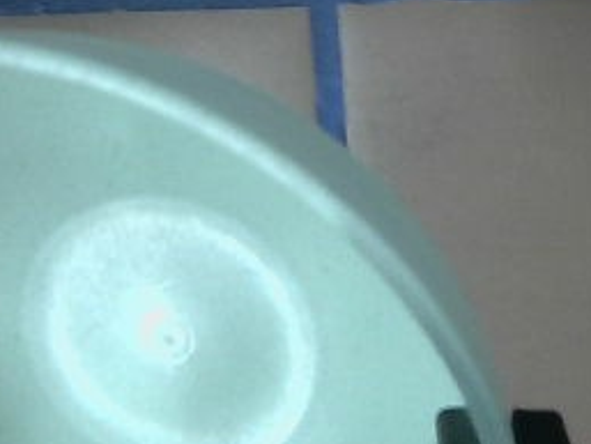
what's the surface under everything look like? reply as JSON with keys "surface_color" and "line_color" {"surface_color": "greyish brown", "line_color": "blue"}
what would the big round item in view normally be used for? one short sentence It looks like a bowl, normally used for holding or serving food.
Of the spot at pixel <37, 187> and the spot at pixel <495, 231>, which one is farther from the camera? The spot at pixel <495, 231> is the farther one.
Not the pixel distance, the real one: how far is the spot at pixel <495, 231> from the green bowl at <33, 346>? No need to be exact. About 194 mm, straight-line.
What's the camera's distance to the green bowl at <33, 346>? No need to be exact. 204 mm, roughly.
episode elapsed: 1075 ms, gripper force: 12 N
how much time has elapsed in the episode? 1075 ms
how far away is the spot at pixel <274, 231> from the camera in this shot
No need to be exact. Estimated at 186 mm.
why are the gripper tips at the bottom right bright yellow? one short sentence They aren't yellow, the gripper tips are black.
